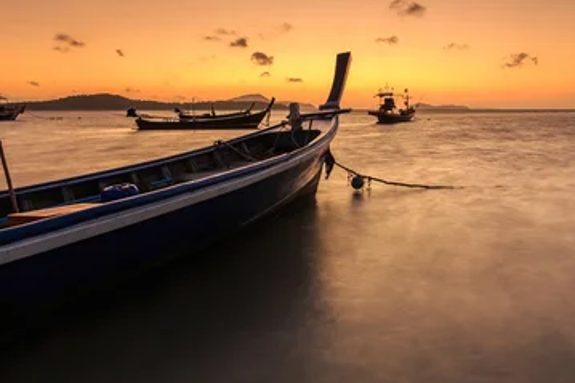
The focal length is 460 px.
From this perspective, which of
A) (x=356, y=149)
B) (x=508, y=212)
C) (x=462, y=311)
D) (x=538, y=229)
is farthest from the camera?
(x=356, y=149)

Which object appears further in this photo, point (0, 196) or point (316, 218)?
point (316, 218)

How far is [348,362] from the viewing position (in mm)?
5775

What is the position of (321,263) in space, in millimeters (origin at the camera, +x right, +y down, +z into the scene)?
(716, 1468, 9560)

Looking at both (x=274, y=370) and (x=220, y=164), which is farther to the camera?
(x=220, y=164)

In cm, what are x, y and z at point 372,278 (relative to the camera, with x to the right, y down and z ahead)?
(162, 162, 873)

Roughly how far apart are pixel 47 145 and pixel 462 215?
48802mm

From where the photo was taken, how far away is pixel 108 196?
7197 mm

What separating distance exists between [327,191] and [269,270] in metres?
9.22

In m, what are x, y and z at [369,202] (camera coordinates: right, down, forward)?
(2.84, 0.37, 15.75)

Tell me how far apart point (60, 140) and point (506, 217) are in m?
57.9

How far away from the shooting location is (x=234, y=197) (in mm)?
9056

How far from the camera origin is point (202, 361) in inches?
232

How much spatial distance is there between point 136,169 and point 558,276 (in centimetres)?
910

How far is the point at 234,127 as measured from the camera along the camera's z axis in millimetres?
79675

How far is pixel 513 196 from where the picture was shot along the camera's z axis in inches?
653

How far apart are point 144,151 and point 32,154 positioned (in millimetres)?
8869

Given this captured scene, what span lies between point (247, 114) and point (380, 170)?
50.1 m

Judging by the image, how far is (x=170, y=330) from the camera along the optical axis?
6679 mm

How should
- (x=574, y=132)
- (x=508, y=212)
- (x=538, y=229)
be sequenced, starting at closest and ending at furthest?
(x=538, y=229)
(x=508, y=212)
(x=574, y=132)

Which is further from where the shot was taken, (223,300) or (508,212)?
(508,212)

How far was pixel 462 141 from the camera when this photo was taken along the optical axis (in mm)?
50164

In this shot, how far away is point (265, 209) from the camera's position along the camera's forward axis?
11.2m
